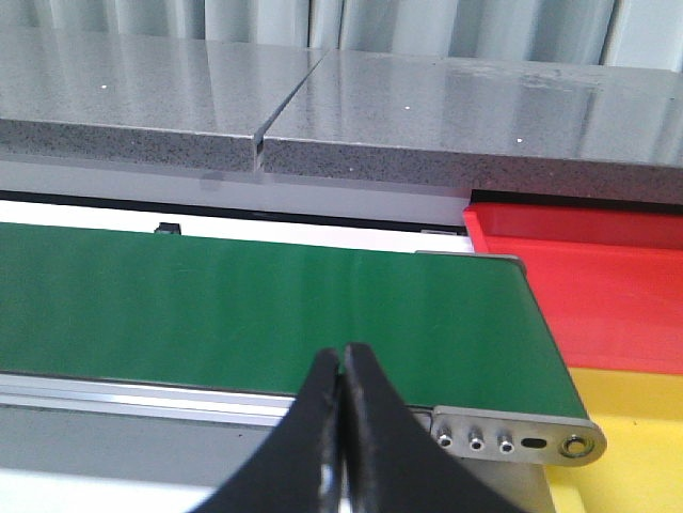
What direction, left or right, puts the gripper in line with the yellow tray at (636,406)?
Hmm, right.
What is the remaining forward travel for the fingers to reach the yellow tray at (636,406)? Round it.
Roughly 19 cm.
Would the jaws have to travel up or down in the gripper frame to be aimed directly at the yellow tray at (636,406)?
Go down.
